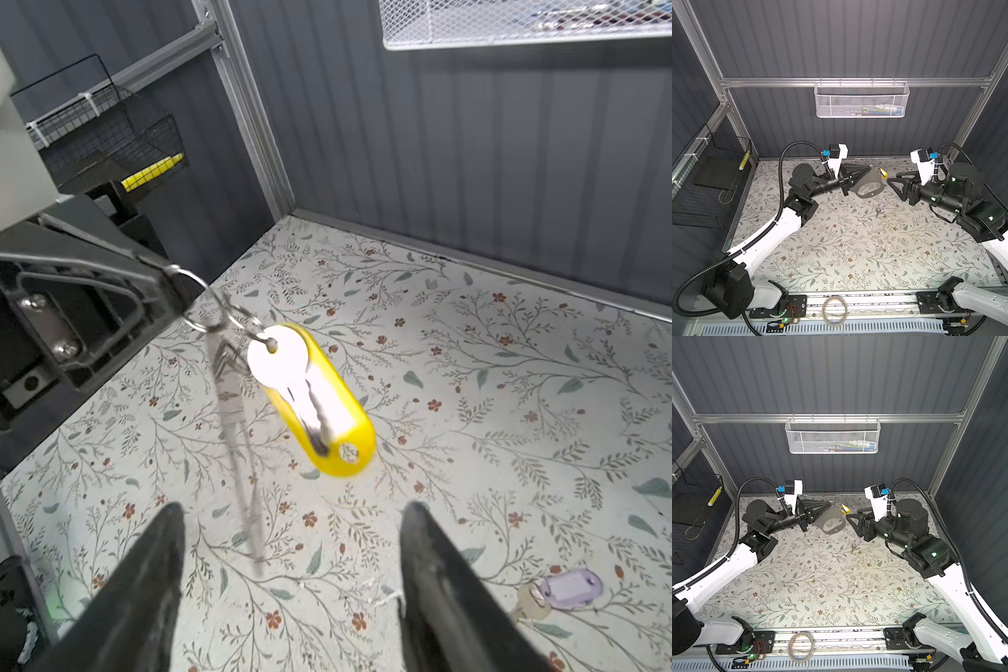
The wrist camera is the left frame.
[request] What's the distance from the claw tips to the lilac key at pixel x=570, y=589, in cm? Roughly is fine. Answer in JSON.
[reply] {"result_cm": 42}
